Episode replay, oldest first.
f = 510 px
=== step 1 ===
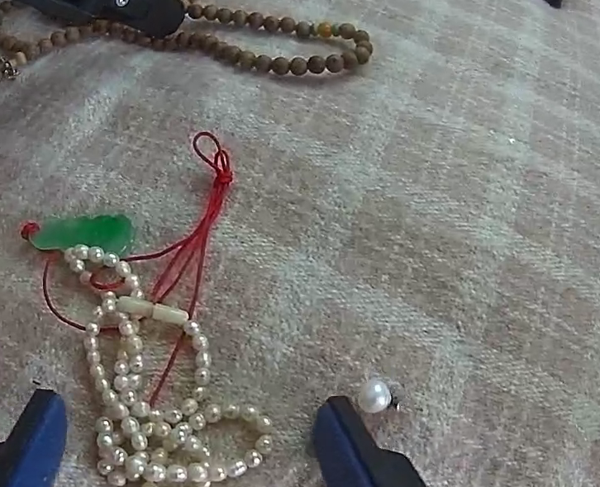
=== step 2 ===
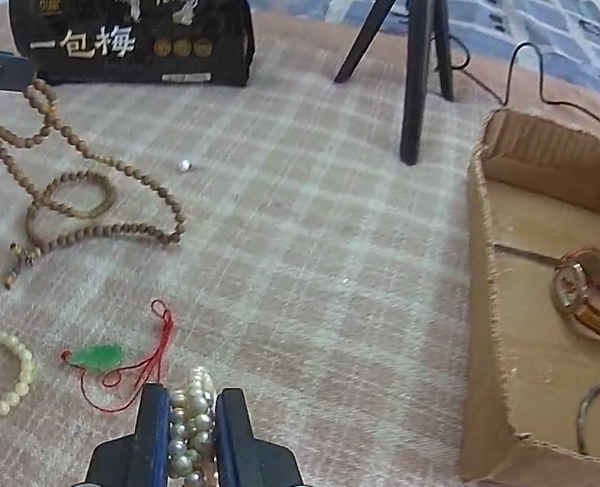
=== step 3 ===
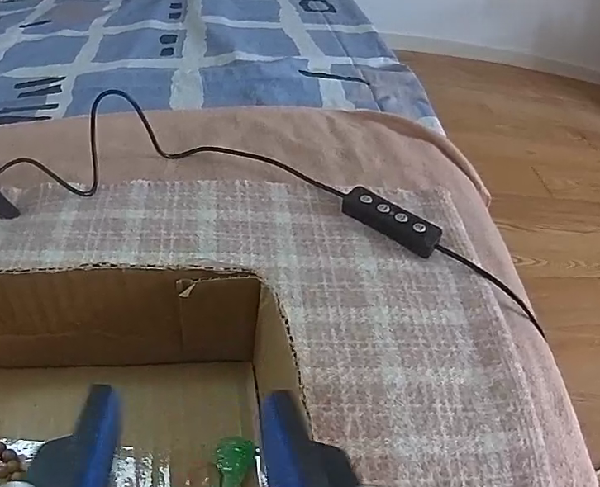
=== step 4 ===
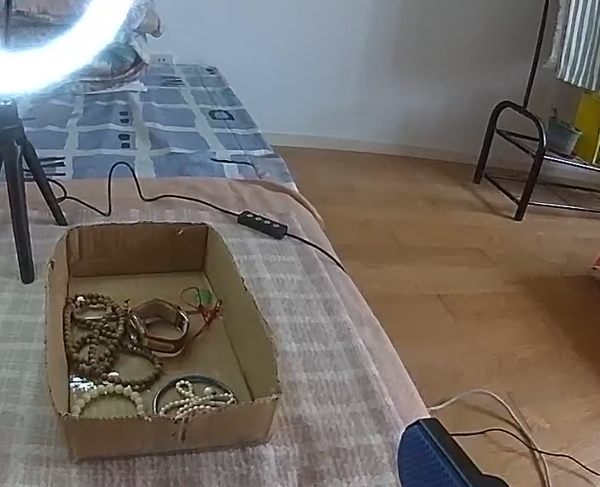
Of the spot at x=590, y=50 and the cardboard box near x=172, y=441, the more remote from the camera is the spot at x=590, y=50.
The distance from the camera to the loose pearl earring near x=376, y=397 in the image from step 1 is thirteen centimetres.
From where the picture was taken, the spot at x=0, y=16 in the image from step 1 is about nineteen centimetres away.
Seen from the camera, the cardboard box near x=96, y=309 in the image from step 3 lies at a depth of twenty-one centimetres.
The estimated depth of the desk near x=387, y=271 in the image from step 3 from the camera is thirty-one centimetres.
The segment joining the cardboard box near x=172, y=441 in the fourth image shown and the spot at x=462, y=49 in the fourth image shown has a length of two hundred eight centimetres.
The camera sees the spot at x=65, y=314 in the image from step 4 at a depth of forty-four centimetres.
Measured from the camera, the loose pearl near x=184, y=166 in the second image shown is thirty-seven centimetres away.
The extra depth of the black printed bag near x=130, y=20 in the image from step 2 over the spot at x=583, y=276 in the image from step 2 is fourteen centimetres.
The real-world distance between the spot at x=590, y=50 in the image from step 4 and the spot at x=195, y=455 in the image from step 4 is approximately two hundred six centimetres.
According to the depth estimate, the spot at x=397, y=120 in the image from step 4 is two hundred ten centimetres from the camera.
